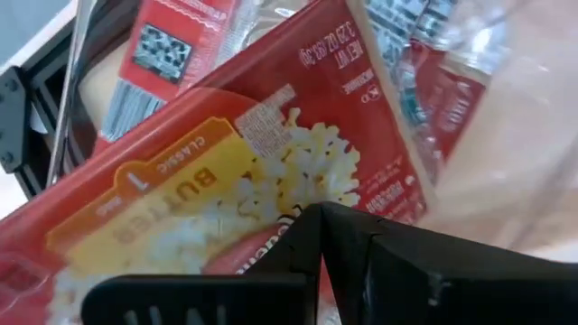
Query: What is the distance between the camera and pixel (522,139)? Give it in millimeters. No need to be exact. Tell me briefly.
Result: 157 mm or so.
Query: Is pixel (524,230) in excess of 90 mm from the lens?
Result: Yes.
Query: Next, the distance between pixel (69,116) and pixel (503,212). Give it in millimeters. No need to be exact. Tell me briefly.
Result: Around 308 mm.
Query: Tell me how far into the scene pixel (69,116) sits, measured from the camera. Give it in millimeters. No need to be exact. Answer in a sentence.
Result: It's 227 mm away.
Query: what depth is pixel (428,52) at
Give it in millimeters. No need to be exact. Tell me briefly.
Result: Approximately 154 mm.
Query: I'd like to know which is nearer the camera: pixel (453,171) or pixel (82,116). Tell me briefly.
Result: Pixel (453,171), by the look of it.
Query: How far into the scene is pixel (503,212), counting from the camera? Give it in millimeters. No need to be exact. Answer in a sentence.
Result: It's roughly 165 mm from the lens.
